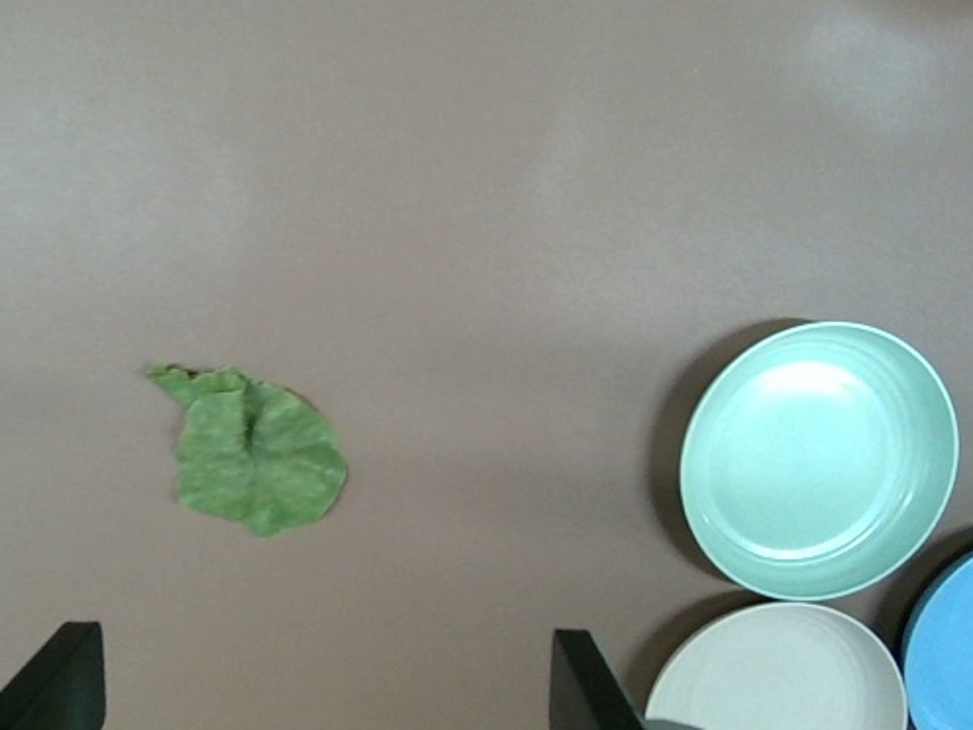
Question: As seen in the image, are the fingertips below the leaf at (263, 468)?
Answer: Yes.

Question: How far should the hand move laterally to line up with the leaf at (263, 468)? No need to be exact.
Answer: 0.07 m to the left.

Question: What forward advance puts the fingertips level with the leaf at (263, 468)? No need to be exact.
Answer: 0.35 m.

